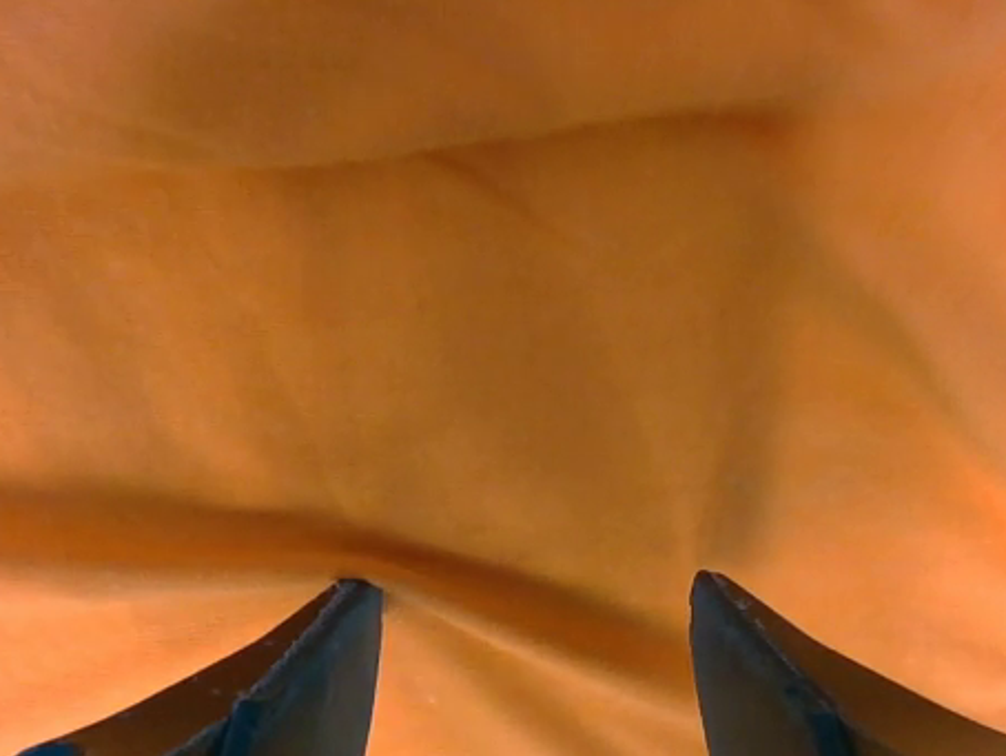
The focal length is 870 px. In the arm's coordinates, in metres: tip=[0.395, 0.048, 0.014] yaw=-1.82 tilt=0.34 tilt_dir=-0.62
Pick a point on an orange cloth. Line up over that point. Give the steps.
Orange cloth: at (521, 284)
Going straight down, the gripper lands at: (530, 582)
Gap right in the image: about 0.001 m
Gap up in the image: about 0.053 m
Image right, in the arm's axes = (cos(yaw), sin(yaw)) = (cos(-1.82), sin(-1.82)) = (-0.247, -0.969)
Image up, in the arm's axes = (-sin(yaw), cos(yaw)) = (0.969, -0.247)
Move = gap right * image right + gap up * image up = 0.001 * (-0.247, -0.969) + 0.053 * (0.969, -0.247) = (0.051, -0.014) m
New position = tip + move = (0.395, 0.048) + (0.051, -0.014) = (0.446, 0.034) m
Length of the move = sqrt(0.051^2 + (-0.014)^2) = 0.053 m
Lined up to begin with (within 0.02 m)? 0.053 >= 0.02, so no
